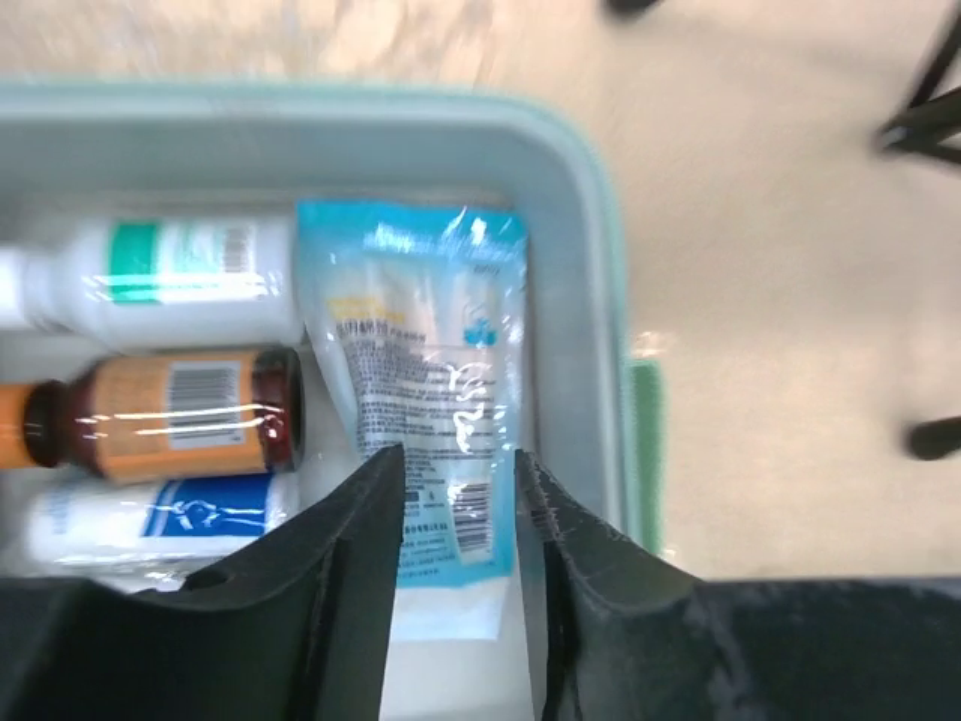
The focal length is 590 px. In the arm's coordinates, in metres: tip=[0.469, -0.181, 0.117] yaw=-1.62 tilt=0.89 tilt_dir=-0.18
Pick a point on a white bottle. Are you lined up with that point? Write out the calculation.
White bottle: at (171, 281)
Going straight down, the gripper lands at: (433, 435)
Error right in the image: about -0.086 m
Error up in the image: about 0.051 m
Image right, in the arm's axes = (cos(yaw), sin(yaw)) = (cos(-1.62), sin(-1.62)) = (-0.049, -0.999)
Image up, in the arm's axes = (-sin(yaw), cos(yaw)) = (0.999, -0.049)
Move = error right * image right + error up * image up = -0.086 * (-0.049, -0.999) + 0.051 * (0.999, -0.049) = (0.055, 0.083) m
Goal = tip + move = (0.469, -0.181) + (0.055, 0.083) = (0.524, -0.098) m
Length of the move = sqrt(0.055^2 + 0.083^2) = 0.100 m
Lined up (within 0.02 m)? 0.100 >= 0.02, so no
